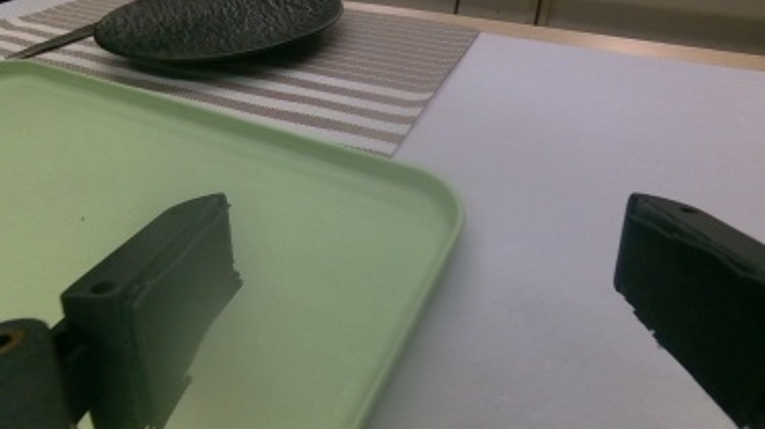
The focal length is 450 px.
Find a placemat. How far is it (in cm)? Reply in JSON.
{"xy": [340, 88], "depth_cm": 31.5}
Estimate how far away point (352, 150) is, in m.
0.235
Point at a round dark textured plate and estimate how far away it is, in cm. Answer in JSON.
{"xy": [217, 21], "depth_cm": 39.9}
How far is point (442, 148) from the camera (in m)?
0.260
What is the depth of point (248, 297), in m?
0.176
